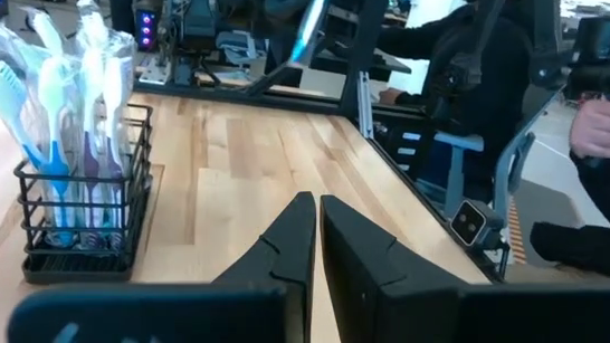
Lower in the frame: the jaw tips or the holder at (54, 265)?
The holder at (54, 265)
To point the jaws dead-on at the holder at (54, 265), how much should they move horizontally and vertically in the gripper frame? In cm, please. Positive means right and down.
[-19, 13]
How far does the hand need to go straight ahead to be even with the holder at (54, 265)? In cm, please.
14
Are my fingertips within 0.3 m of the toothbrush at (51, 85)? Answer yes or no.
Yes
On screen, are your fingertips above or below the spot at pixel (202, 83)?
Below
